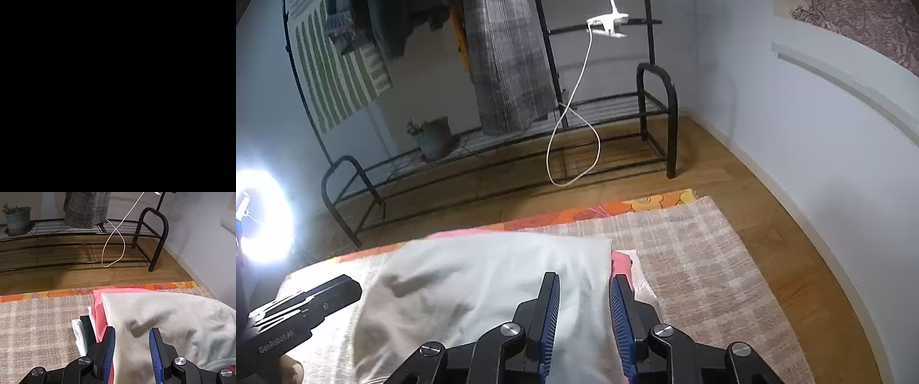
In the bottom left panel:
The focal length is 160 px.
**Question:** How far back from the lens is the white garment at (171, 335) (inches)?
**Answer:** 7.3 inches.

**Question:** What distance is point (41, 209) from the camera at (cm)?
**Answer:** 96.4 centimetres.

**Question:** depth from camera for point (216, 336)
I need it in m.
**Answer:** 0.186 metres.

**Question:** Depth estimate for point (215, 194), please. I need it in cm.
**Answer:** 79.0 centimetres.

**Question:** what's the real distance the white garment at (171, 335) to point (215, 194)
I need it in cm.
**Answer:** 111.8 centimetres.

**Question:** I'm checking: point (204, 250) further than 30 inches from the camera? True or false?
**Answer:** True.

